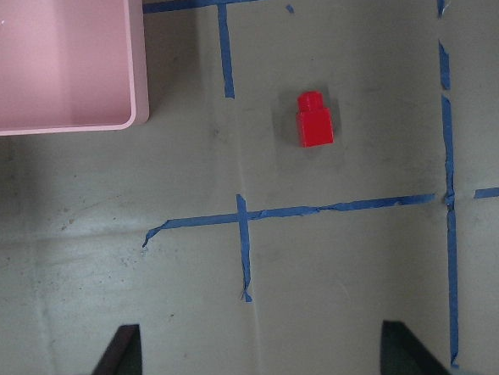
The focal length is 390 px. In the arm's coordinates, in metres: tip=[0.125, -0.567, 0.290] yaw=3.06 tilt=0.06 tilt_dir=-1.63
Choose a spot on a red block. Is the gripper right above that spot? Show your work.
Red block: at (314, 120)
Where the gripper would land: (242, 228)
Error right in the image ≈ 0.076 m
Error up in the image ≈ 0.117 m
Image right, in the arm's axes = (cos(yaw), sin(yaw)) = (cos(3.06), sin(3.06)) = (-0.997, 0.082)
Image up, in the arm's axes = (-sin(yaw), cos(yaw)) = (-0.082, -0.997)
Move = error right × image right + error up × image up = 0.076 × (-0.997, 0.082) + 0.117 × (-0.082, -0.997) = (-0.085, -0.110) m
Goal = tip + move = (0.125, -0.567) + (-0.085, -0.110) = (0.040, -0.677) m
Distance to move = √((-0.085)² + (-0.110)²) = 0.139 m
Lined up (within 0.02 m)? 0.139 ≥ 0.02, so no
